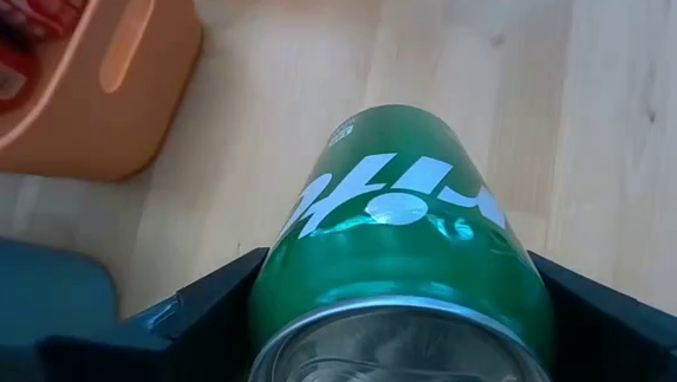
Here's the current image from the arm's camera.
Input: Is it the case that the spot at pixel (43, 304) lies farther from the camera than the green can at (398, 240)?
Options: Yes | No
Output: Yes
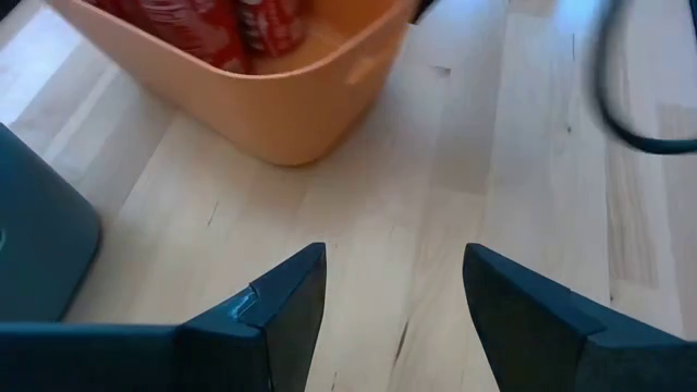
Input: Is it the case that the orange bin at (294, 120) lies farther from the camera than the spot at pixel (166, 159)?
Options: Yes | No
Output: No
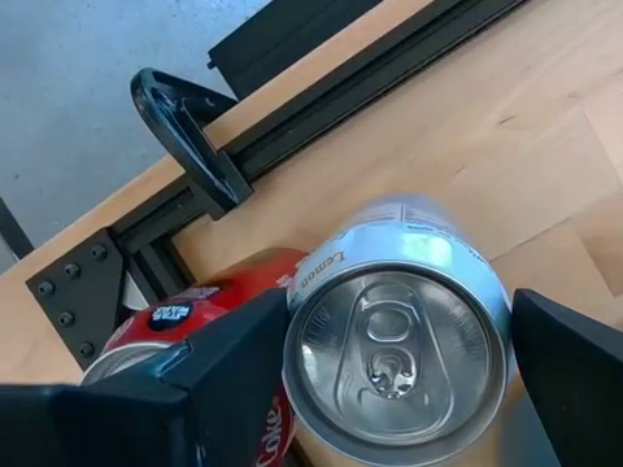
Input: Is it the case that the spot at pixel (97, 35) lies farther from the camera than the red metal soda can at (217, 299)?
Options: Yes | No
Output: Yes
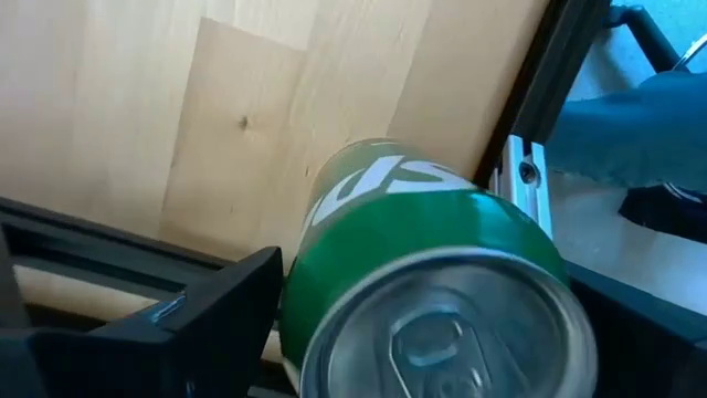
Input: Is it the case that the green can at (430, 275) lies farther from the camera than the spot at pixel (94, 195)?
Options: No | Yes
Output: No
